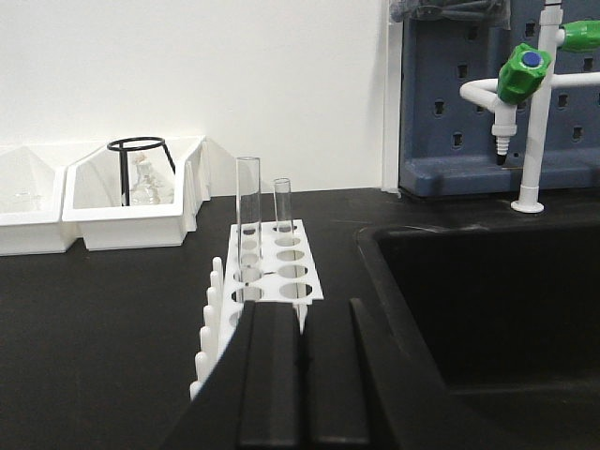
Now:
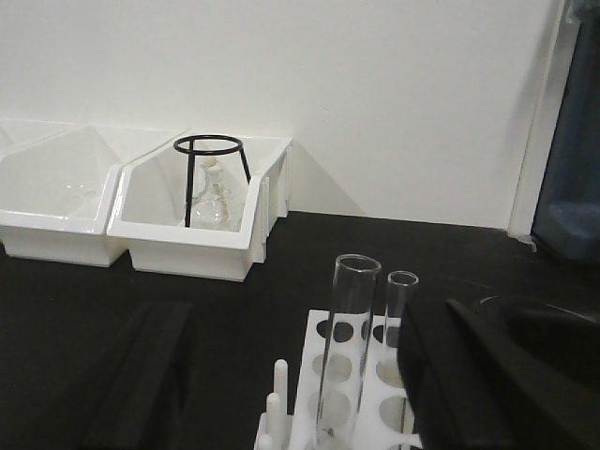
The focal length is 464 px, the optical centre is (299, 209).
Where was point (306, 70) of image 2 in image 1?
[208, 79]
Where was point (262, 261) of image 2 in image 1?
[194, 229]
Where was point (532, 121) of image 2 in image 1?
[384, 102]
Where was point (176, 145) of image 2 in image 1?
[109, 146]
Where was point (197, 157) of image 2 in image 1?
[128, 153]
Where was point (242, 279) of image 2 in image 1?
[180, 243]
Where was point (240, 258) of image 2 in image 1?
[176, 224]
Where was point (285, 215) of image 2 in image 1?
[208, 198]
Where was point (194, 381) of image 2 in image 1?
[155, 303]
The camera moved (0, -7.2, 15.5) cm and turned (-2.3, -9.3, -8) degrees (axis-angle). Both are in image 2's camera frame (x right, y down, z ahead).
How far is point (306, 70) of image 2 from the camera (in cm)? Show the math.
Same point in image 1: (208, 79)
Lens distortion: small
Without the rotation = (208, 79) rotated by (2.3, 9.3, 8) degrees = (304, 55)
Parallax in y = 55 − 70 = -15 px
Pixels from centre = 55 − 209 = -154 px
Depth = (focal length × move down − pixels from centre × move ahead) / parallax = (464 × (-7.2) − (-154) × 15.5) / (-15) = (-3340.8 − (-2387)) / (-15) = -953.8 / (-15) = 63.6 cm
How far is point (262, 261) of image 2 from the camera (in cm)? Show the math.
Same point in image 1: (194, 229)
Lens distortion: small
Without the rotation = (194, 229) rotated by (2.3, 9.3, 8) degrees = (270, 201)
Parallax in y = 201 − 261 = -60 px
Pixels from centre = 201 − 209 = -8 px
Depth = (focal length × move down − pixels from centre × move ahead) / parallax = (464 × (-7.2) − (-8) × 15.5) / (-60) = (-3340.8 − (-124)) / (-60) = -3216.8 / (-60) = 53.6 cm
